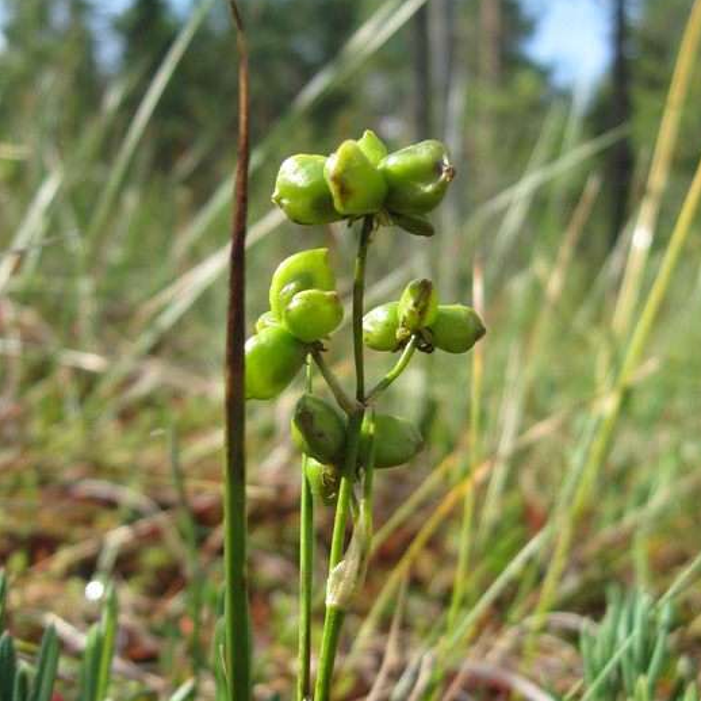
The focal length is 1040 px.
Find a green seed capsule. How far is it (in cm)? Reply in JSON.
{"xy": [417, 177], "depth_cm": 8.9}
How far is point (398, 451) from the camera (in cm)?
9.5
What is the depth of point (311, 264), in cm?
9.5
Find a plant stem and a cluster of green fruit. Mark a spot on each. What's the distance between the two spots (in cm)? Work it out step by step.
Plant stem: at (332, 639), depth ≈ 9.1 cm
Cluster of green fruit: at (324, 307), depth ≈ 9.0 cm
Difference in the image plane ≈ 2.9 cm
Depth difference = 9.1 - 9.0 = 0.1 cm
Distance = sqrt(difference in the image plane^2 + depth difference^2) = sqrt(2.9^2 + 0.1^2) = 2.9 cm
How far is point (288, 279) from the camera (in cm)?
9.4
